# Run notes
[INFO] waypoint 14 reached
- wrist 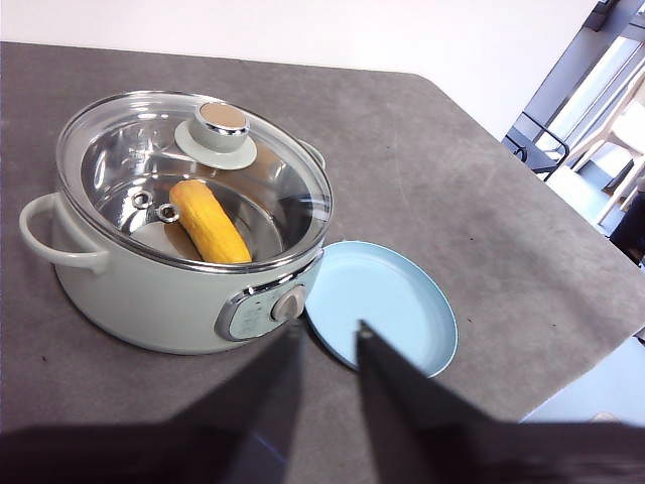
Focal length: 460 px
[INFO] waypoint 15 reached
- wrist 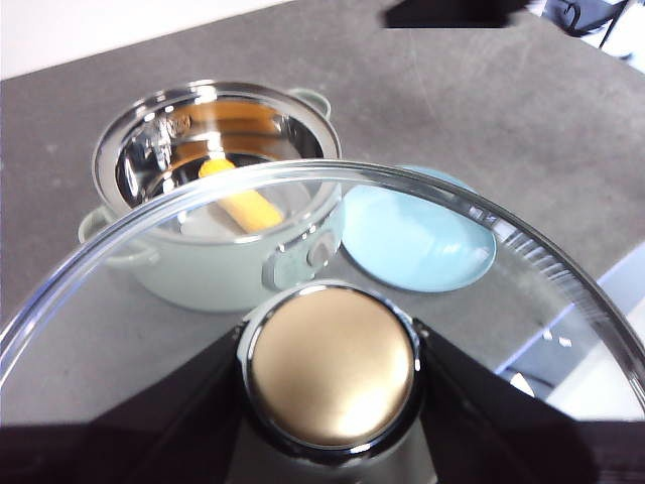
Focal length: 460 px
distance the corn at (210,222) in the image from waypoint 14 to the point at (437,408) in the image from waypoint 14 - 15 in.
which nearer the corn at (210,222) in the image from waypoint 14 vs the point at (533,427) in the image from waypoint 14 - The point at (533,427) in the image from waypoint 14.
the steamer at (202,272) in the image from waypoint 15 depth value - 16 in.
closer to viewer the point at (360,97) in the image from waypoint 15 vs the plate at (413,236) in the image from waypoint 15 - The plate at (413,236) in the image from waypoint 15.
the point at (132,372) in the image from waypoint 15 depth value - 18 in.
